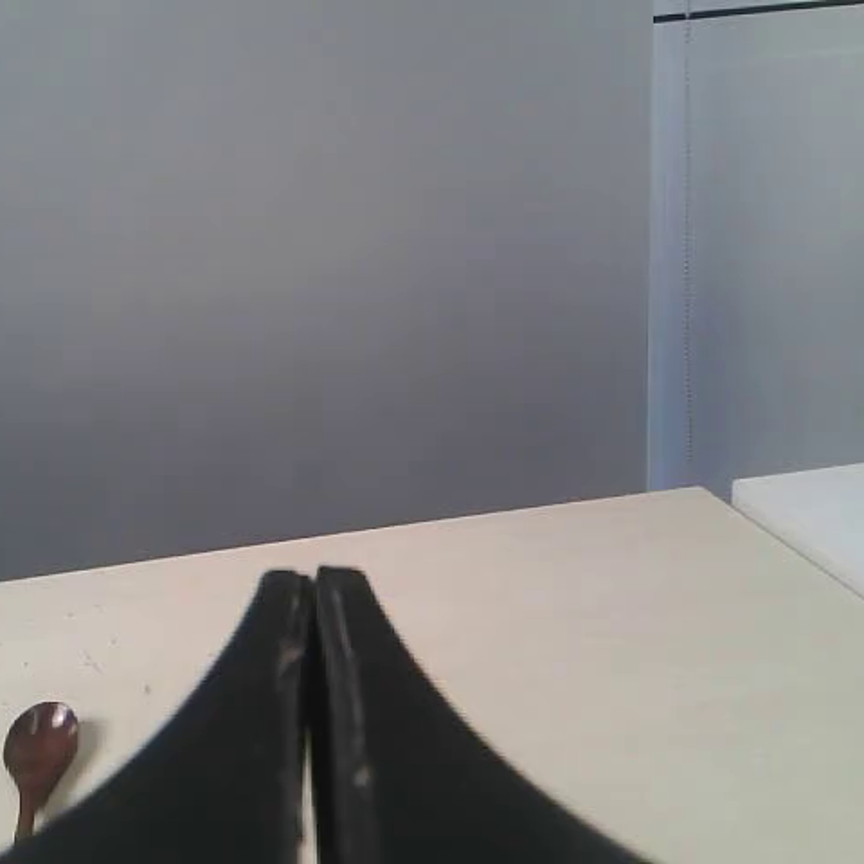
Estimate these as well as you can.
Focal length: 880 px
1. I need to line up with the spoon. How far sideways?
14.5 centimetres left
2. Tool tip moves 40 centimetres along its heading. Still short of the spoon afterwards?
No
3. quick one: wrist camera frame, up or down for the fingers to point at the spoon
Down
